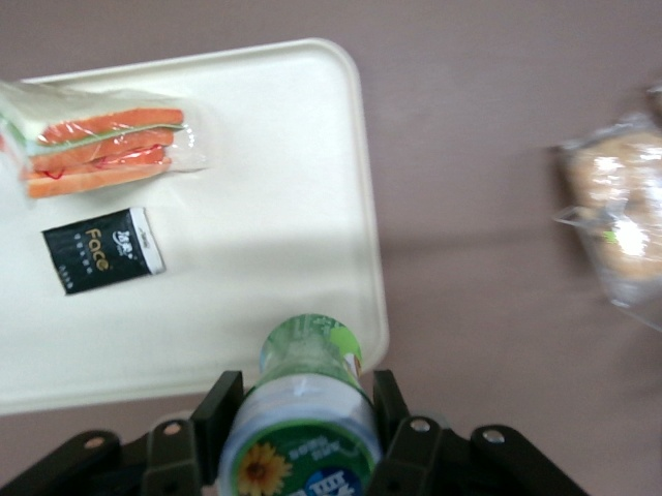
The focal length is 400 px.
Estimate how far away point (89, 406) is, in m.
0.351
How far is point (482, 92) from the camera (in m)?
0.307
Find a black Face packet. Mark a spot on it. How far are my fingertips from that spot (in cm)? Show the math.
Where the fingertips would meet: pixel (310, 385), depth ~ 15.5 cm
Black Face packet: pixel (109, 248), depth ~ 29.6 cm
Forward = object depth - fingertip depth = 29.6 - 15.5 = 14.1 cm
Right of the fingertips ~ -16.0 cm
Down from the fingertips ~ -5.3 cm
Straight-line distance = sqrt(forward**2 + right**2 + down**2) = sqrt(14.1**2 + (-16.0)**2 + (-5.3)**2) = 22.0 cm
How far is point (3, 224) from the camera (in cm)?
32.5
